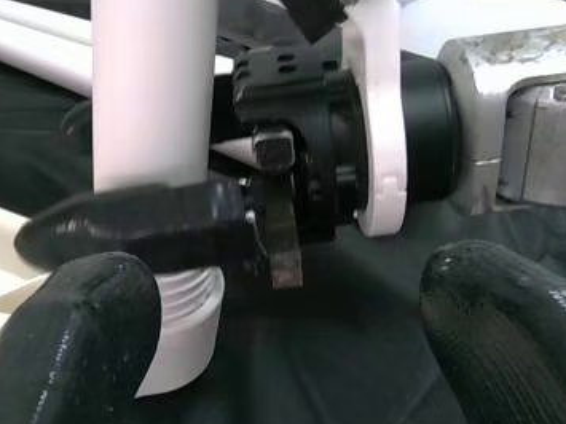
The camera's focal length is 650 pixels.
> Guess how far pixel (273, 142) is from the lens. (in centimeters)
20.1
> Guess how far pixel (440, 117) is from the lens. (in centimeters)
21.0
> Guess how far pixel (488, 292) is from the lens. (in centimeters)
8.3
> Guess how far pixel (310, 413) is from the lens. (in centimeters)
25.5
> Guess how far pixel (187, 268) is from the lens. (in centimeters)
18.7
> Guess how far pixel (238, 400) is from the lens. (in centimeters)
25.6
